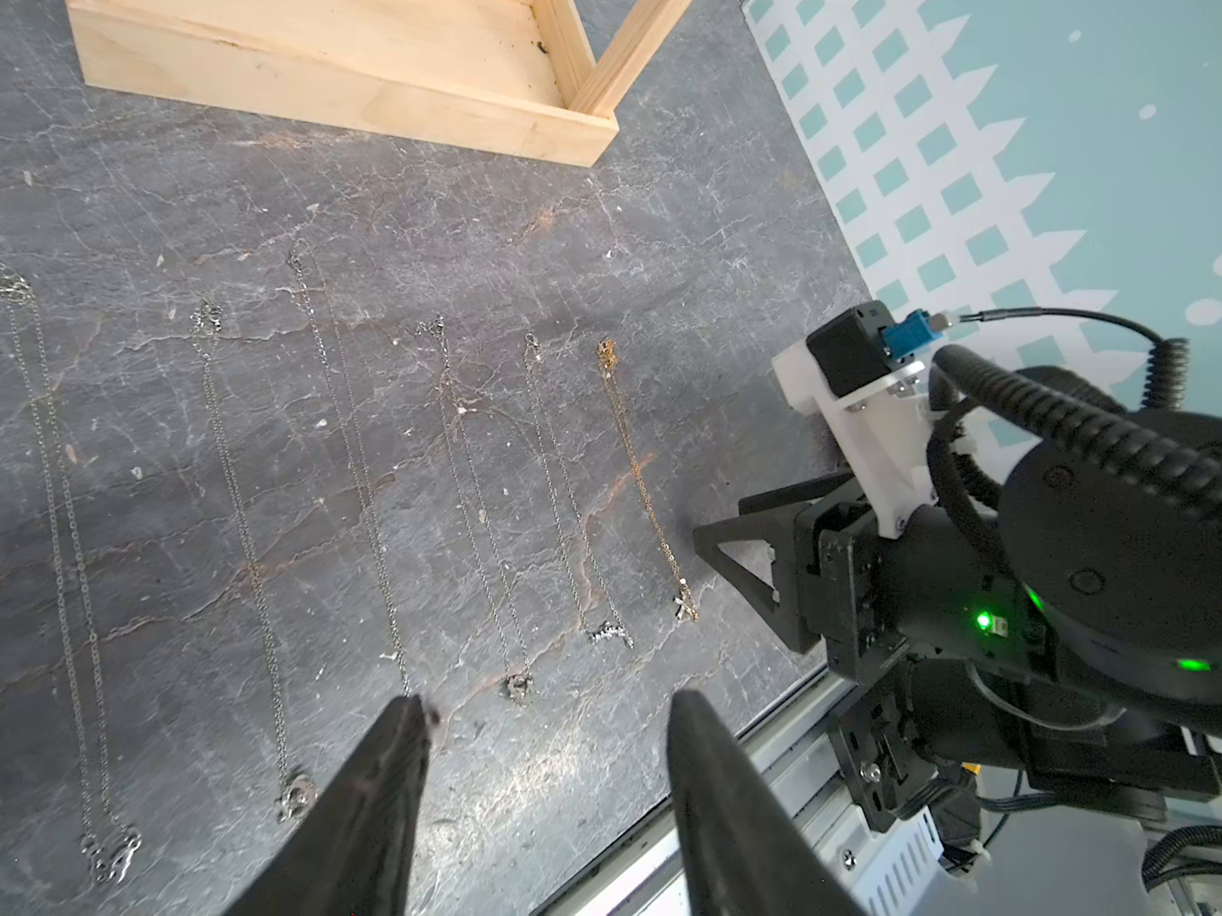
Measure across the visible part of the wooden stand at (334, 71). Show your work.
True span ≈ 30.2 cm
Endpoints: (83, 71), (639, 71)
Span in pixels = 639 - 83 = 556 px
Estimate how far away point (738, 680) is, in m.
0.321
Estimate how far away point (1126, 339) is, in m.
0.488
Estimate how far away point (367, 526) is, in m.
0.241
